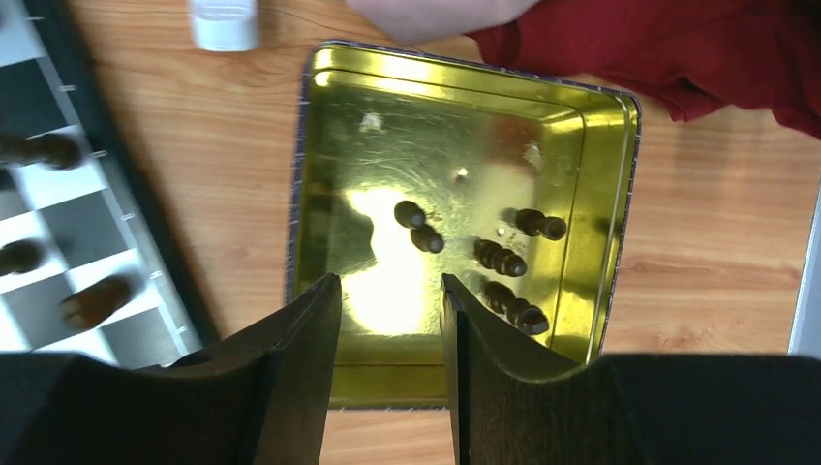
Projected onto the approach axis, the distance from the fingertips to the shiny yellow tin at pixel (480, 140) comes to 12.0 centimeters.
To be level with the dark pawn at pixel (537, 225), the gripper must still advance 7.5 centimeters.
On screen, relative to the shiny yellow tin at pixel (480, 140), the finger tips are lower.
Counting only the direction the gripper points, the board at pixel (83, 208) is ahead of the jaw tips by 5.4 centimeters.
